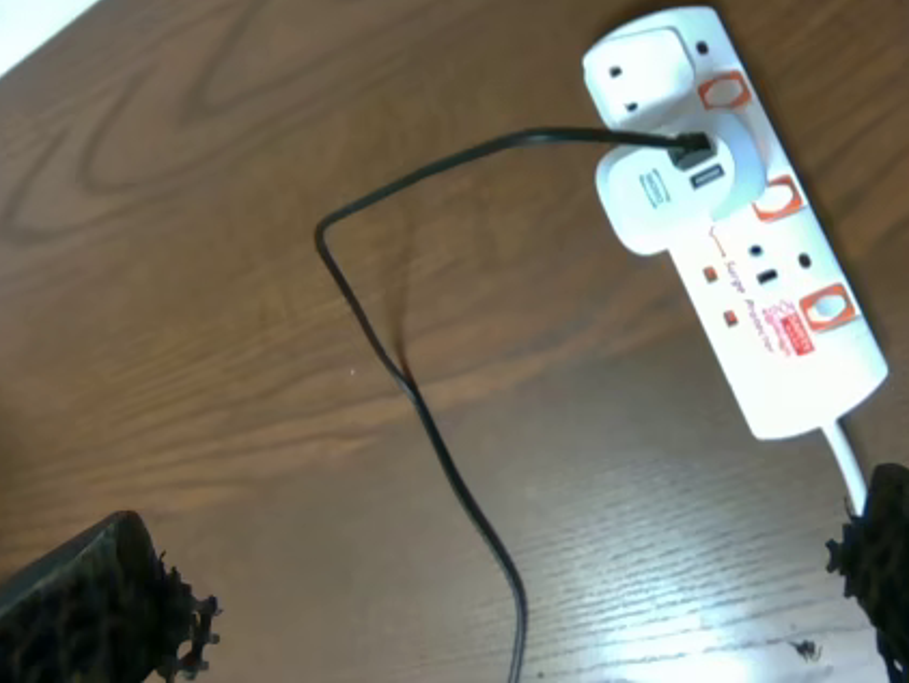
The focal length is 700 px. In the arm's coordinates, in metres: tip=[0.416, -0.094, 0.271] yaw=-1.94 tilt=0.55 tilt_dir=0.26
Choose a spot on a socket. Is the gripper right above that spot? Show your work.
Socket: at (746, 251)
Spot straight below the gripper: (675, 365)
Gap right in the image: about 0.034 m
Gap up in the image: about 0.056 m
Image right, in the arm's axes = (cos(yaw), sin(yaw)) = (cos(-1.94), sin(-1.94)) = (-0.361, -0.933)
Image up, in the arm's axes = (-sin(yaw), cos(yaw)) = (0.933, -0.361)
Move = gap right * image right + gap up * image up = 0.034 * (-0.361, -0.933) + 0.056 * (0.933, -0.361) = (0.040, -0.052) m
Target = tip + move = (0.416, -0.094) + (0.040, -0.052) = (0.456, -0.146) m
Distance to move = sqrt(0.040^2 + (-0.052)^2) = 0.066 m
Lined up (within 0.02 m)? 0.066 >= 0.02, so no
